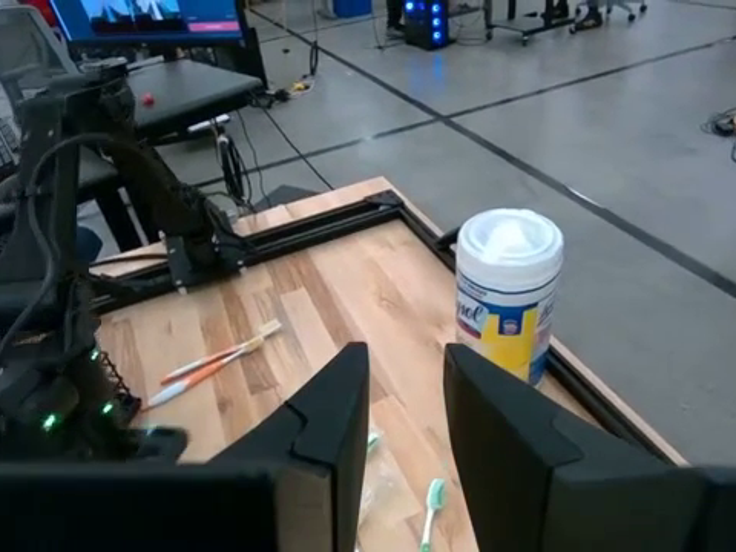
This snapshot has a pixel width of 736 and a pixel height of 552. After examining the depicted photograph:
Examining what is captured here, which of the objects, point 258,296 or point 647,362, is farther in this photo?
point 647,362

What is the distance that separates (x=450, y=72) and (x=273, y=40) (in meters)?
2.211

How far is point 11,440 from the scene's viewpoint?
1.230ft

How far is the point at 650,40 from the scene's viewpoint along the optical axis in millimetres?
4492

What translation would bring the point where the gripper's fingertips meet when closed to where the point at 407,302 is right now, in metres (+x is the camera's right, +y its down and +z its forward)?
(0.051, 0.022, 0.655)

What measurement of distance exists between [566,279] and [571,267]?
91 mm

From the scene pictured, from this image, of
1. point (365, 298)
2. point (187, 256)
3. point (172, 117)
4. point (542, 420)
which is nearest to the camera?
point (542, 420)

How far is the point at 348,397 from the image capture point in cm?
7.7

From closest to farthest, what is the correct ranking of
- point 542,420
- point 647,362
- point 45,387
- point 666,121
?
point 542,420, point 45,387, point 647,362, point 666,121

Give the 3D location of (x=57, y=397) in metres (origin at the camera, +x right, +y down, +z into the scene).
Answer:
(-0.257, 0.101, 0.403)

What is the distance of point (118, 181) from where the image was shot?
115.8 centimetres

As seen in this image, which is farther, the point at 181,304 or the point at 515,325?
the point at 181,304

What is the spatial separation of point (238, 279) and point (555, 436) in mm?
831

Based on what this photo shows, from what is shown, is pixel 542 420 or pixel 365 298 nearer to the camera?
pixel 542 420

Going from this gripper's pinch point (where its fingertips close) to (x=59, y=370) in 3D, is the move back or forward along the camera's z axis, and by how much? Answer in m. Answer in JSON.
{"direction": "forward", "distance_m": 0.307}

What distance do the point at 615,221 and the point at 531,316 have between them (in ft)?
7.020

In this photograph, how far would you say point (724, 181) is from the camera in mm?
2552

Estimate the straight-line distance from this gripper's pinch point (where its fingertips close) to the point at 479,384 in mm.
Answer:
29

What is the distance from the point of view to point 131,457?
489mm

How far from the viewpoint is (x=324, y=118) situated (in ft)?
12.474

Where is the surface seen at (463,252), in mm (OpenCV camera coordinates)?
(98, -24, 511)

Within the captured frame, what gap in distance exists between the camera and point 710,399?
1575 mm

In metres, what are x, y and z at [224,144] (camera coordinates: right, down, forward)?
(-0.501, -0.458, 1.721)

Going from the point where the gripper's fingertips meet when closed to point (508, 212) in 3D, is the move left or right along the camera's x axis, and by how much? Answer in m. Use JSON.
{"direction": "right", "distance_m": 0.144}

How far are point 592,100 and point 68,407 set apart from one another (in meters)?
3.888

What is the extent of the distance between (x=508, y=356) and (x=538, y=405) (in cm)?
49.4

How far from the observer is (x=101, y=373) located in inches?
18.41
